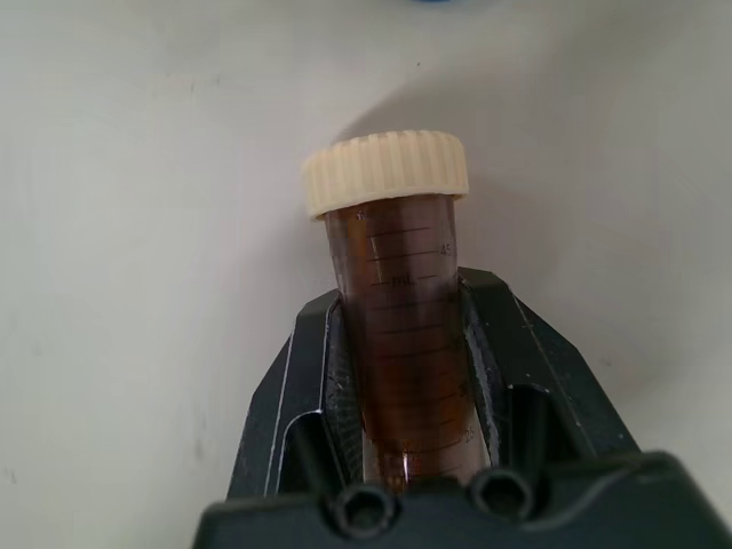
brown test tube visible:
Yes.
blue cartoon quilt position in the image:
Not found.
